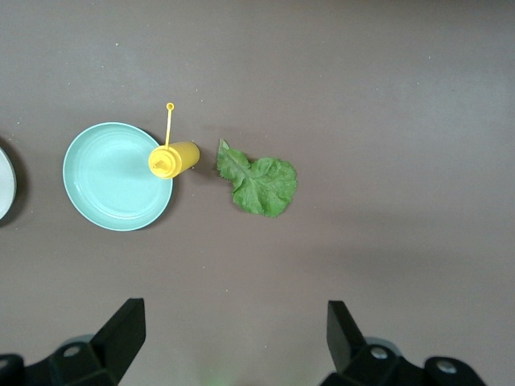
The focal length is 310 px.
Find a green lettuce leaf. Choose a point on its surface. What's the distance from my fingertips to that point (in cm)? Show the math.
Where the fingertips would meet: at (239, 307), depth ≈ 16.4 cm
Green lettuce leaf: at (263, 182), depth ≈ 57.6 cm
Forward = object depth - fingertip depth = 57.6 - 16.4 = 41.2 cm
Right of the fingertips ≈ 1.8 cm
Down from the fingertips ≈ -8.1 cm
Distance = √(forward² + right² + down²) = √(41.2² + 1.8² + (-8.1)²) = 42.0 cm
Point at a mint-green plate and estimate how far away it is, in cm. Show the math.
Pixel: (111, 186)
Opposite edges: (94, 125), (136, 229)
Size in pixels = √((136 - 94)² + (229 - 125)²) = 112 px
Physical size ≈ 19.9 cm
Depth = focal length · physical size / size in pixels = 310 · 19.9 / 112 = 55.1 cm
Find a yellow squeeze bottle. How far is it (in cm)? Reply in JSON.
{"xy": [169, 160], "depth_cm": 42.5}
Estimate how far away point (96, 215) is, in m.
0.581
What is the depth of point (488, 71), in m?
0.542
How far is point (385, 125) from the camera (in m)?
0.562
